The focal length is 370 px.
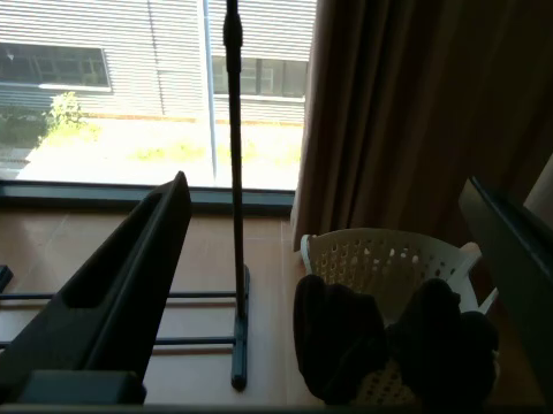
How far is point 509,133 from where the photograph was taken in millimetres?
1066

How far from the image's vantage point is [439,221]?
126.2 centimetres

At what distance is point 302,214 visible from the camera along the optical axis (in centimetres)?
129.7

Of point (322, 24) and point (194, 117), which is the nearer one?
point (322, 24)

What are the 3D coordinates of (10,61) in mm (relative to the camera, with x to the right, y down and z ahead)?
(-899, -495, 1298)

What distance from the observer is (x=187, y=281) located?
4.330ft

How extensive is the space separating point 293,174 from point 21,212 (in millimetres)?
1106

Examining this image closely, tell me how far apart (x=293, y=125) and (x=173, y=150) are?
485 millimetres

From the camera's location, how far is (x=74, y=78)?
4.369ft

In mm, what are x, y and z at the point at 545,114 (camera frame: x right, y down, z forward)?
(802, -277, 1048)

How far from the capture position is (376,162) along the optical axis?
1160 millimetres

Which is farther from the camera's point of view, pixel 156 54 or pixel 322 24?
pixel 156 54

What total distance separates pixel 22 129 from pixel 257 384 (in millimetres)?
1272

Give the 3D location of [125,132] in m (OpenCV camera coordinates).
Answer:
(-0.578, -0.285, 1.453)

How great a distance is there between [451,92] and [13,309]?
147.2cm

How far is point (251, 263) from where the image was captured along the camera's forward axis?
4.570 ft

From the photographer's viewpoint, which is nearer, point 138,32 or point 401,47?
point 401,47

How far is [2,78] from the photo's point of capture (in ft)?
4.384

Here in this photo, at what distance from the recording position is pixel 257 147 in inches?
58.67

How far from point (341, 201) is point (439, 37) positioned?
0.585 meters

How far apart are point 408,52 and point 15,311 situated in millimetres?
1398
